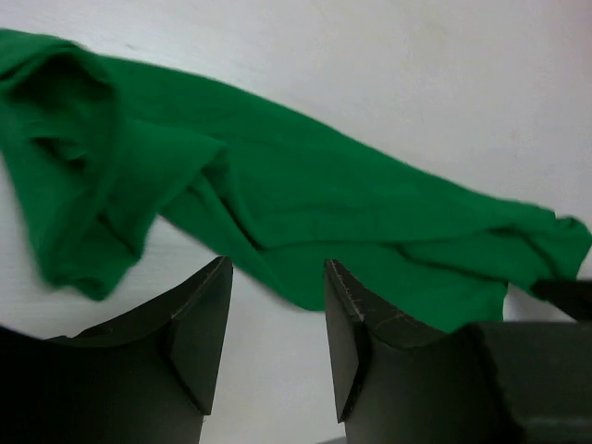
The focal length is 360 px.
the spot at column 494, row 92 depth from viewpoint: 383 mm
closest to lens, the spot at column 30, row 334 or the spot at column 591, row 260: the spot at column 30, row 334
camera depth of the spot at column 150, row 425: 73 mm
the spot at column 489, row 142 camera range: 385 mm
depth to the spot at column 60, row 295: 216 mm
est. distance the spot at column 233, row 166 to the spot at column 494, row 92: 306 mm
